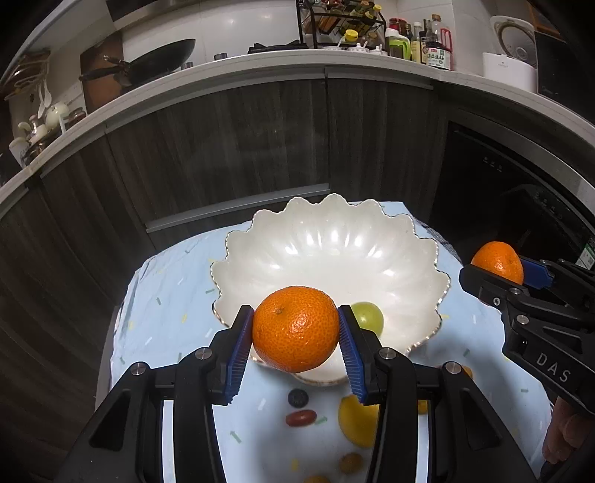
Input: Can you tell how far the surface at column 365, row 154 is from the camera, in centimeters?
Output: 60.1
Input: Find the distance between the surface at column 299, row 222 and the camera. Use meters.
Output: 0.359
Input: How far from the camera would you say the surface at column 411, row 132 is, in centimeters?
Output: 56.7
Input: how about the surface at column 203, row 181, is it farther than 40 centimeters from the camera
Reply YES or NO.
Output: YES.
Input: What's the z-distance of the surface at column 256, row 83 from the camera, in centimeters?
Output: 42.0
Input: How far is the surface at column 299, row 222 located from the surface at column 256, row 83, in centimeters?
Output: 36.7
